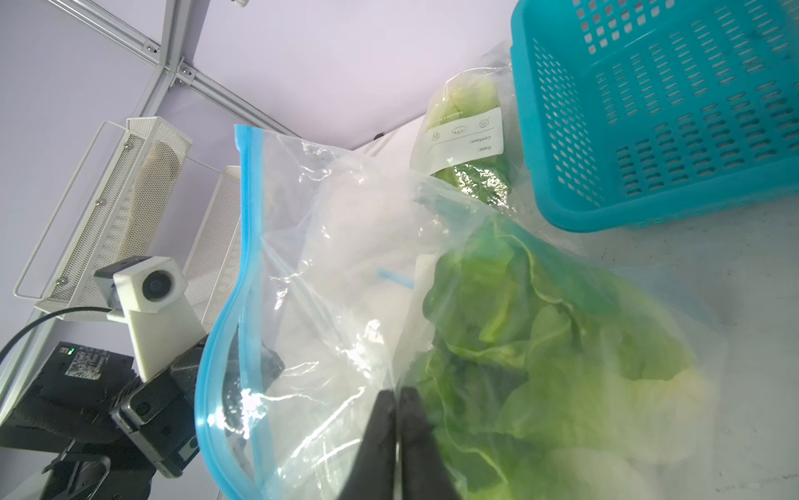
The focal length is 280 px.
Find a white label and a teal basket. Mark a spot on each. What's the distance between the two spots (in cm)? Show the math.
White label: pixel (467, 139), depth ~ 29.1 cm
Teal basket: pixel (658, 96), depth ~ 26.7 cm
Gap across the image ~ 18.0 cm
Depth gap = 29.1 - 26.7 = 2.4 cm
Straight-line distance = sqrt(gap across the image**2 + depth gap**2) = sqrt(18.0**2 + 2.4**2) = 18.2 cm
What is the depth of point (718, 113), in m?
0.234
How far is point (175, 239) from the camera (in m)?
0.607
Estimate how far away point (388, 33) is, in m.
0.442
